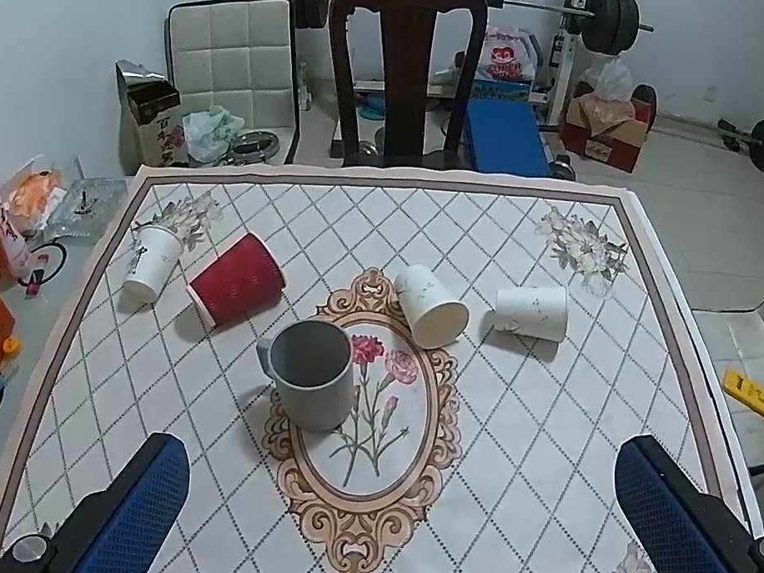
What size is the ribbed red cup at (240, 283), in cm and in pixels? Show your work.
True size ≈ 10.5 cm
Edges: (204, 307), (275, 260)
Size in pixels = sqrt((275 - 204)^2 + (307 - 260)^2) = 85 px
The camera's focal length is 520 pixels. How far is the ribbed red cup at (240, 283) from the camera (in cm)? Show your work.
Distance = focal length * true size / size in pixels = 520 * 10.5 / 85 = 64.2 cm
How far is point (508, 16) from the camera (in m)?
2.217
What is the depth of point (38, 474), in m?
0.471
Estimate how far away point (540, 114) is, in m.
2.340
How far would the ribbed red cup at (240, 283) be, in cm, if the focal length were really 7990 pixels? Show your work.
Distance = focal length * true size / size in pixels = 7990 * 10.5 / 85 = 987.0 cm
